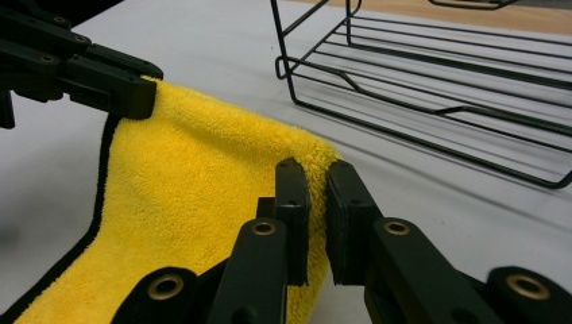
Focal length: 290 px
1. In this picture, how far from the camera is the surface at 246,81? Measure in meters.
0.308 meters.
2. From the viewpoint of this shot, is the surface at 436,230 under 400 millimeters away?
Yes.
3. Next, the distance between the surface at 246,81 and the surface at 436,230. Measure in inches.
8.9 inches.
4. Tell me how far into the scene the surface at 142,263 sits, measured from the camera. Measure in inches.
6.4 inches.
